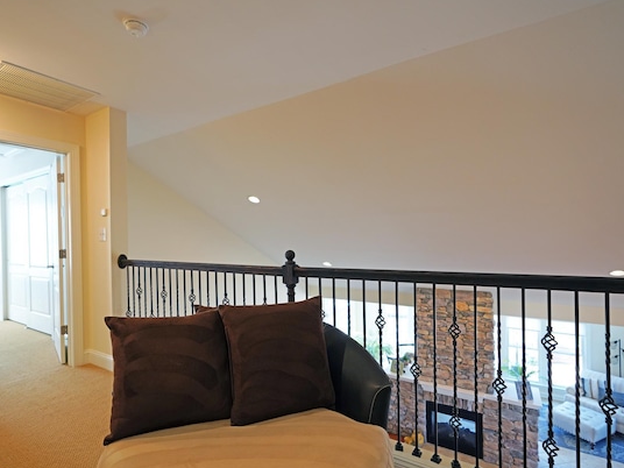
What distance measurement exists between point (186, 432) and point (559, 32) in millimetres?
2835

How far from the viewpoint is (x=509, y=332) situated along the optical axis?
9.84 m

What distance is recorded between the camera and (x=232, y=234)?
6.60 meters

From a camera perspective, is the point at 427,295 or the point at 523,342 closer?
the point at 523,342

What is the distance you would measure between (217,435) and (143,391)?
32cm

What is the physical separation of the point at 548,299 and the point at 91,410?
2811mm

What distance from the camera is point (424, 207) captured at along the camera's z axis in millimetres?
4492

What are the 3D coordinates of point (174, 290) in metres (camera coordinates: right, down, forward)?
(-2.04, 0.83, 5.28)

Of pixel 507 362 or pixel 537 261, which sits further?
pixel 507 362

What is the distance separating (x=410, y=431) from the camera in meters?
6.94

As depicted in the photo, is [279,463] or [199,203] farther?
[199,203]

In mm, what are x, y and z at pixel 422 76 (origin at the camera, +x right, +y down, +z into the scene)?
(805, -1166, 2787)

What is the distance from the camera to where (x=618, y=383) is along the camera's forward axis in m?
8.68

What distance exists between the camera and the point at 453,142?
343cm

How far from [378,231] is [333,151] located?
1723 mm

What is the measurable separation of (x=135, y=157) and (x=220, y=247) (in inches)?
81.7

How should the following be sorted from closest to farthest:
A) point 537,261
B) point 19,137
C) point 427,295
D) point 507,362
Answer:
point 19,137
point 537,261
point 427,295
point 507,362

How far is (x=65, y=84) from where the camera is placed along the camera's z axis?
268cm

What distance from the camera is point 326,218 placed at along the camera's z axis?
17.4ft

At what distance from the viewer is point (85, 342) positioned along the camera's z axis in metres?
3.33

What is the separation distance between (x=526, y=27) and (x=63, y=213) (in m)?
3.86

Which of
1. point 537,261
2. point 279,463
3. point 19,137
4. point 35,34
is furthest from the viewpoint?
point 537,261

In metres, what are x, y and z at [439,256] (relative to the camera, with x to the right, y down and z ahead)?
(1.86, 0.33, 5.54)
